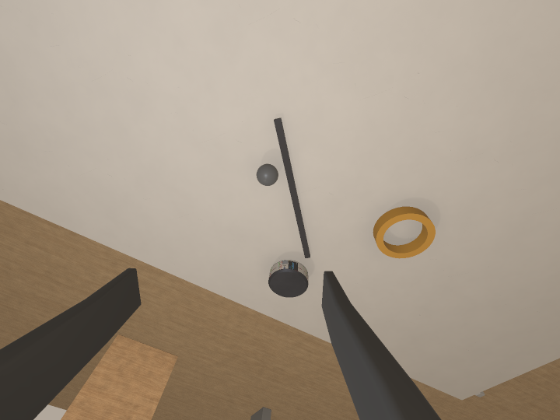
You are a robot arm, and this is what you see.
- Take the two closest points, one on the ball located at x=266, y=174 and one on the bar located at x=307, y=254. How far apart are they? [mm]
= 13
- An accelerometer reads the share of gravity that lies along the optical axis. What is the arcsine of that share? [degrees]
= 59
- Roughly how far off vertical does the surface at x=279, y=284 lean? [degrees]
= 90
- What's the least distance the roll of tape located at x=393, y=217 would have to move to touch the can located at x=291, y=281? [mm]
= 155
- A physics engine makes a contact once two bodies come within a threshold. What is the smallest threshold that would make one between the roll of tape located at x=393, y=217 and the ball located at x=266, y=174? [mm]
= 205
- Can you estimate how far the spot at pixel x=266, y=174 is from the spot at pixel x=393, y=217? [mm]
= 234
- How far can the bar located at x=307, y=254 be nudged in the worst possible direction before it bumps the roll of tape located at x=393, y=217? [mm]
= 128
